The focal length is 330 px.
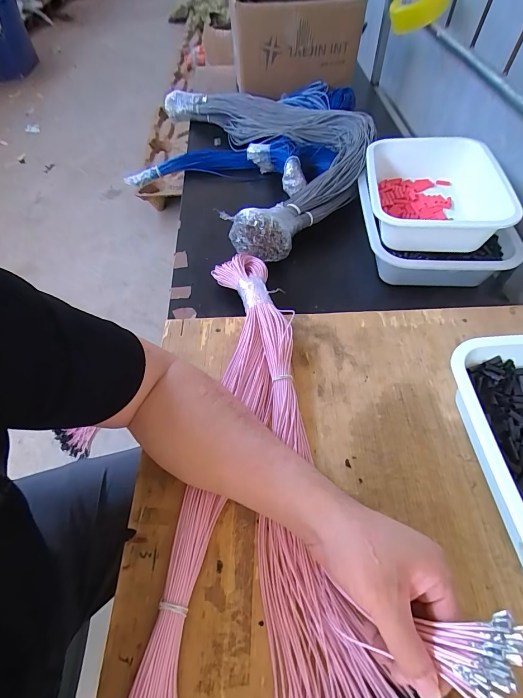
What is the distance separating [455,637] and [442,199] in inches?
25.90

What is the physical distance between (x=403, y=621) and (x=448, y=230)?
487 millimetres

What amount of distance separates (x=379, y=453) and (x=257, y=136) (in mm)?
784

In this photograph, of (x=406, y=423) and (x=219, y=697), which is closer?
(x=219, y=697)

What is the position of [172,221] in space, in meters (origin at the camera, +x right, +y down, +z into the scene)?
(-0.418, -0.599, 1.559)

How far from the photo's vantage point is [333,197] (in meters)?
0.67

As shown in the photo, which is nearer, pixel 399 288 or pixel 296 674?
pixel 296 674

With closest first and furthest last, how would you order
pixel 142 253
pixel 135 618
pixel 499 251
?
pixel 135 618 < pixel 499 251 < pixel 142 253

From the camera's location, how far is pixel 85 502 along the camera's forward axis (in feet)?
1.48

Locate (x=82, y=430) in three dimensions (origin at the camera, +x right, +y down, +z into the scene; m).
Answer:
(-0.598, 0.271, 1.108)

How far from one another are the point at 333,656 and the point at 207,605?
0.12 metres

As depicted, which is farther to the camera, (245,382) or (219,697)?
(245,382)

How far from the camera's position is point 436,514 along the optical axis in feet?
1.16

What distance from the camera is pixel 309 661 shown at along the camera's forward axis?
0.29 meters

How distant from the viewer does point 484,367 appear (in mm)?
393

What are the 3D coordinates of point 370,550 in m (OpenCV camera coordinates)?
(0.081, 0.150, 0.248)

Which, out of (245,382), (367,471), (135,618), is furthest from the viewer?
(245,382)

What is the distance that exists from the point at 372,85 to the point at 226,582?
5.010 ft

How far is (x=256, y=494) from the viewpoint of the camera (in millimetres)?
306

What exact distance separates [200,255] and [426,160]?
515 mm

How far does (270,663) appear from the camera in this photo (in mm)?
293

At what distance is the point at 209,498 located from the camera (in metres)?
0.34

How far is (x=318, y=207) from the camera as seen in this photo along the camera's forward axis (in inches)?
25.83
